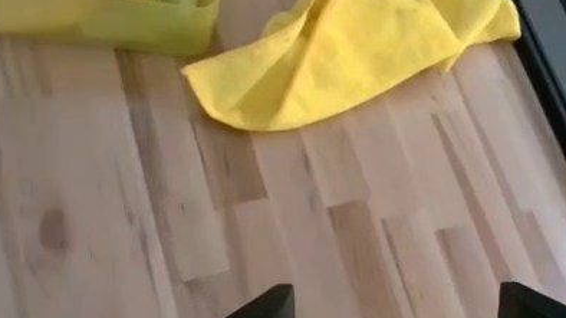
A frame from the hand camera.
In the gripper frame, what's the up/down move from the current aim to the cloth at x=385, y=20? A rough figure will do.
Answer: 80 mm up
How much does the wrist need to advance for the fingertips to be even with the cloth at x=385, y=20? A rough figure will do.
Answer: Approx. 365 mm
